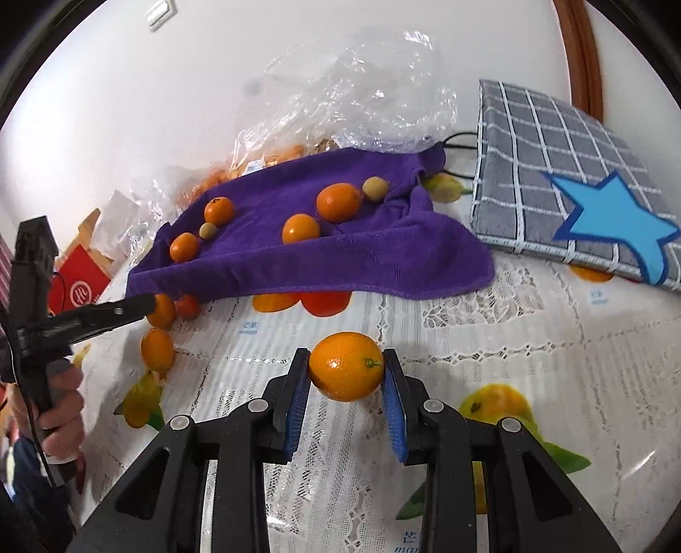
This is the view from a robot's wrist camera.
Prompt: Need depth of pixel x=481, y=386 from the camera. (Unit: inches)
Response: approximately 4 inches

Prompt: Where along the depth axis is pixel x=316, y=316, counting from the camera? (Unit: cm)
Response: approximately 17 centimeters

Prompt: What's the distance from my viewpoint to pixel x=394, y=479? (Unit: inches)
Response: approximately 4 inches

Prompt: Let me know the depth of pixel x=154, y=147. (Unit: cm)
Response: approximately 49 centimeters

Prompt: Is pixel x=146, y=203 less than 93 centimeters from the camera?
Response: yes

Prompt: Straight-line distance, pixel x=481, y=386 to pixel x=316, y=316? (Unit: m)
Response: approximately 0.11 meters

